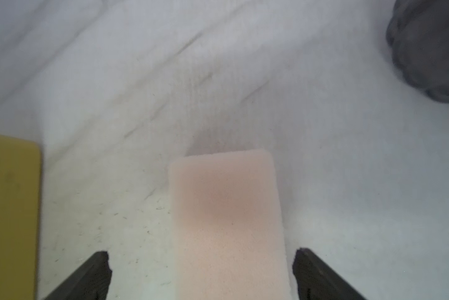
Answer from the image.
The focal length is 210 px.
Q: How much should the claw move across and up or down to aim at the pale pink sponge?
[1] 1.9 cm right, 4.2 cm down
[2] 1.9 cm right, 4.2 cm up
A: 1
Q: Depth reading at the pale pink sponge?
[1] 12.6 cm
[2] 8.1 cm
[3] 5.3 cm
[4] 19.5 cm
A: 1
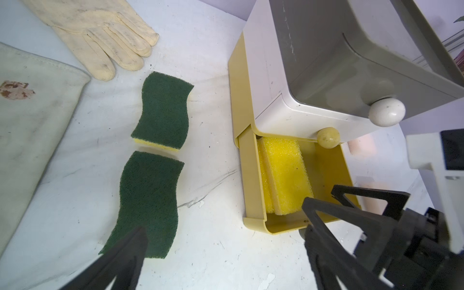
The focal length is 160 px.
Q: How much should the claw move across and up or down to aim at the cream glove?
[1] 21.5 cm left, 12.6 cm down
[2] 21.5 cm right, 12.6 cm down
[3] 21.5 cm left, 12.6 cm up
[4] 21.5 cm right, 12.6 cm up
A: 3
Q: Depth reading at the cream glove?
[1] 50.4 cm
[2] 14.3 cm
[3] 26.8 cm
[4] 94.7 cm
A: 3
